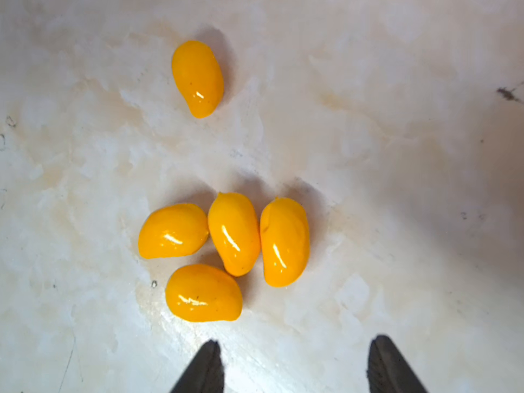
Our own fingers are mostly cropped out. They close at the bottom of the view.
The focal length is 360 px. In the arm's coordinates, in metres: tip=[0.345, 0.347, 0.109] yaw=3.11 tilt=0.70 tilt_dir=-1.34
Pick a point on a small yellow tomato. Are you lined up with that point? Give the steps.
Small yellow tomato: at (202, 293)
Spot straight below the gripper: (338, 302)
Offset right in the image: about -0.063 m
Offset up in the image: about 0.005 m
Image right, in the arm's axes = (cos(yaw), sin(yaw)) = (cos(3.11), sin(3.11)) = (-1.000, 0.032)
Image up, in the arm's axes = (-sin(yaw), cos(yaw)) = (-0.032, -1.000)
Move = offset right * image right + offset up * image up = -0.063 * (-1.000, 0.032) + 0.005 * (-0.032, -1.000) = (0.063, -0.007) m
New position = tip + move = (0.345, 0.347) + (0.063, -0.007) = (0.408, 0.340) m
Length of the move = sqrt(0.063^2 + (-0.007)^2) = 0.063 m
Lined up (within 0.02 m)? 0.063 >= 0.02, so no
